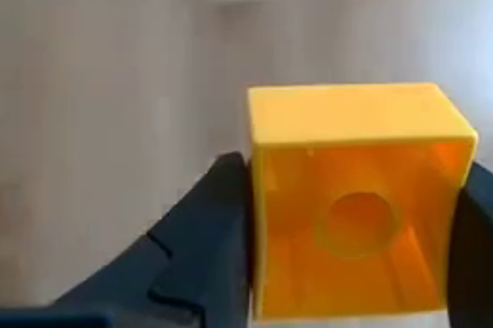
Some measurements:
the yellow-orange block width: 2.9 cm
